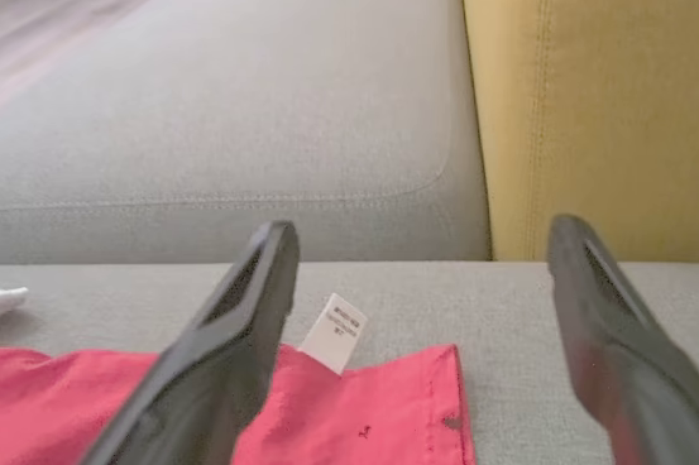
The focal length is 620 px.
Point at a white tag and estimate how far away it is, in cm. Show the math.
Location: (328, 345)
Endpoints: (319, 361), (352, 307)
Span in pixels = sqrt((352 - 319)^2 + (361 - 307)^2) = 63 px
True span ≈ 2.9 cm
Depth = focal length * true span / span in pixels = 620 * 2.9 / 63 = 28.5 cm
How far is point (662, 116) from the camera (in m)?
0.417
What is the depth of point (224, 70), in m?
0.691
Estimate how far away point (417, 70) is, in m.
0.731
